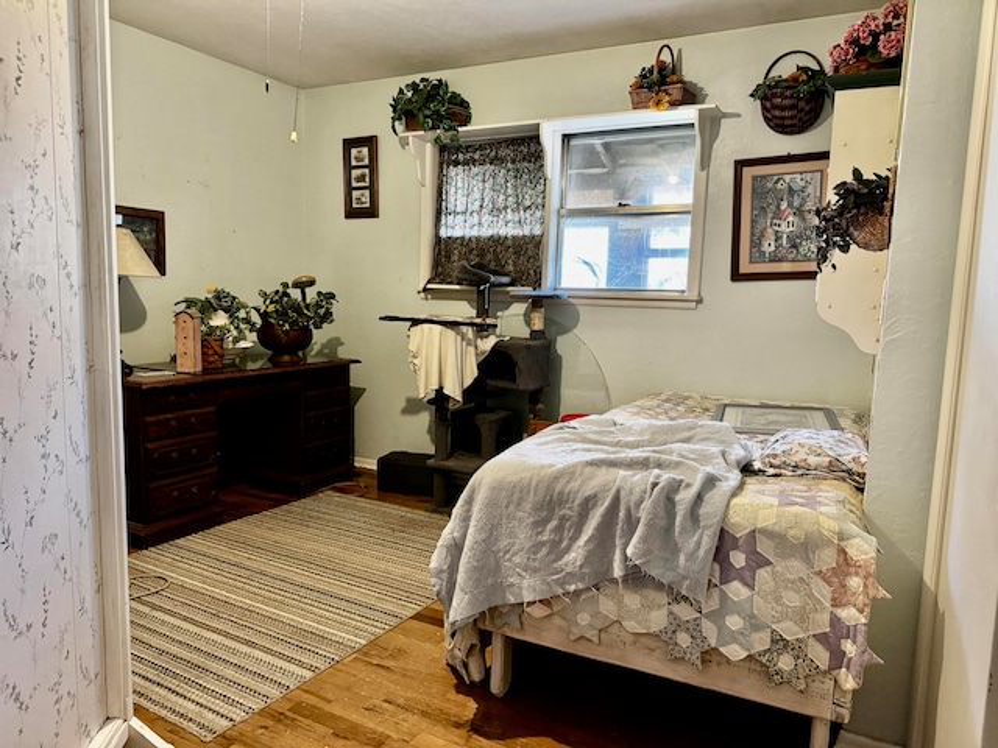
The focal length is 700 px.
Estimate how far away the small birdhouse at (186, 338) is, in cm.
338.1
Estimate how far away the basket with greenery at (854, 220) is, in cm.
199.2
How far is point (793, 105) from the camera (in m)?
3.148
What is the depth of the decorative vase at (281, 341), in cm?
391.4
